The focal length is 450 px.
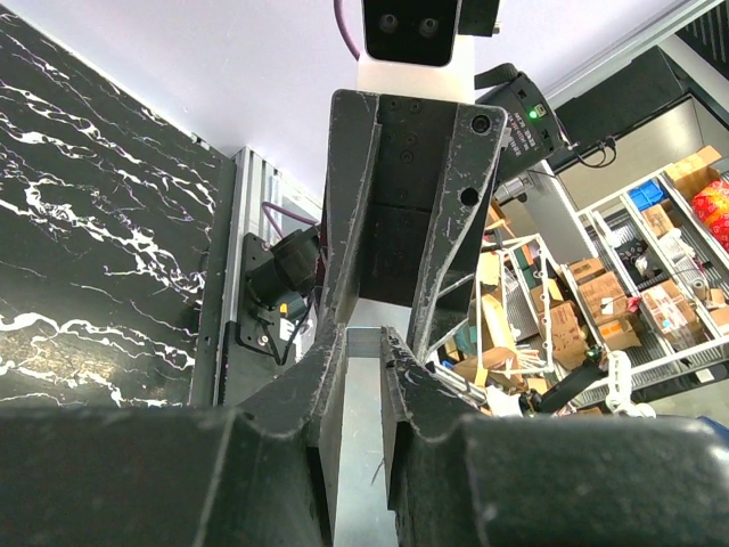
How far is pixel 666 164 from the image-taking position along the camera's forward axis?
3764mm

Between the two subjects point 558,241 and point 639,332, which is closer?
point 558,241

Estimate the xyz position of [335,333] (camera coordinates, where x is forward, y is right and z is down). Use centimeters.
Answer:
(13.4, -0.9, 1.7)

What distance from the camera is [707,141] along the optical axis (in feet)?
12.044

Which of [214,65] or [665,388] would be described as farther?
[665,388]

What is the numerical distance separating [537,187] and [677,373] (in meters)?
3.257

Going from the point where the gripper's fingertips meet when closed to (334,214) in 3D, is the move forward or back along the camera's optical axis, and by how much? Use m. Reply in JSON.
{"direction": "forward", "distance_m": 0.036}

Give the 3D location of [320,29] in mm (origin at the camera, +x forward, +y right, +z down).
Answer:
(669, -69, -377)

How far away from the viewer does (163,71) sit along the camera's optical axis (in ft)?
2.232

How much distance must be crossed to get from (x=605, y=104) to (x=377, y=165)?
0.959 meters

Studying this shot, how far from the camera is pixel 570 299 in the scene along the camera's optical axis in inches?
151.30

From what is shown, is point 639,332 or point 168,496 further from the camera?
point 639,332

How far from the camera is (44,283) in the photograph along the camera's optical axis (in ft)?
1.393

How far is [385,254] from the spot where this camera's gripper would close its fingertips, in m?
0.083

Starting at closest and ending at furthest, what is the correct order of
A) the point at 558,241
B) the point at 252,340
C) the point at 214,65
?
the point at 252,340
the point at 214,65
the point at 558,241

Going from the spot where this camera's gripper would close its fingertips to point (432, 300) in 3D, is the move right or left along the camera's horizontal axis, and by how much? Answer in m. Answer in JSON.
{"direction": "right", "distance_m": 0.027}

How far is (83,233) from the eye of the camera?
483 millimetres

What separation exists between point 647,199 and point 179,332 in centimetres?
421.5

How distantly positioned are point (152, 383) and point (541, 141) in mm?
431

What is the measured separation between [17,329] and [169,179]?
305mm

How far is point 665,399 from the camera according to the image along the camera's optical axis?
11.321 feet

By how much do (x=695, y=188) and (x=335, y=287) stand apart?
175.92 inches

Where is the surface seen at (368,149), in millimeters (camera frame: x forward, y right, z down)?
(194, 1, -56)

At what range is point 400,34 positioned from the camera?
198 millimetres

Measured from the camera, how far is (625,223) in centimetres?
383.1

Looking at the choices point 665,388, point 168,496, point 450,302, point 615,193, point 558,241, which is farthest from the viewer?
point 615,193

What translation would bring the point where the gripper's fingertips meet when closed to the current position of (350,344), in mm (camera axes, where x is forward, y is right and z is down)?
(1, -3, 3)
